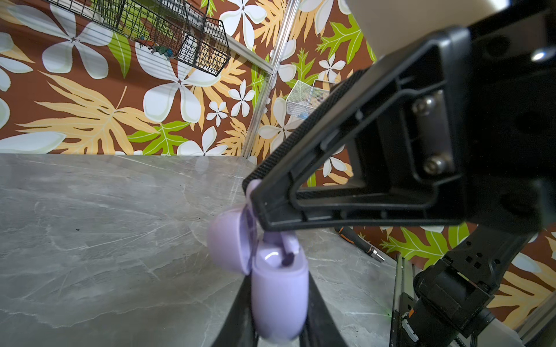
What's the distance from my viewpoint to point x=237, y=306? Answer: It's roughly 71 mm from the lens.
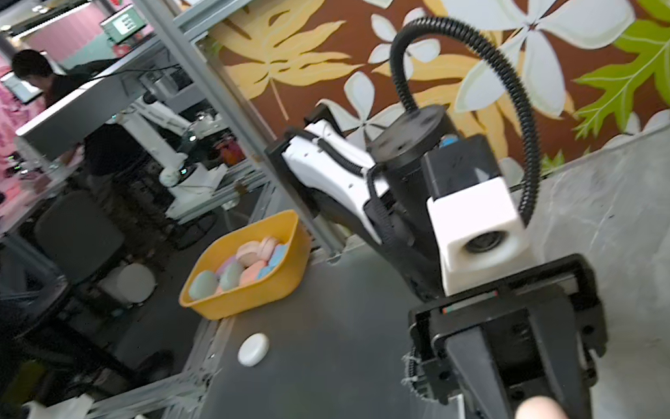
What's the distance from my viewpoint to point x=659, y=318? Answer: It's roughly 390 mm from the lens.
